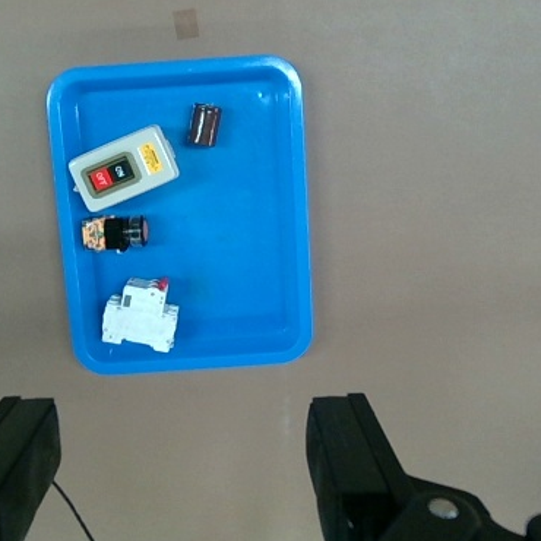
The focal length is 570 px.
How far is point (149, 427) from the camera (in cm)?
66.8
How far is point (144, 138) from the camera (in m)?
0.567
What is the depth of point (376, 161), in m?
0.624
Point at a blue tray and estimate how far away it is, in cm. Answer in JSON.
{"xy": [230, 224], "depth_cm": 63.1}
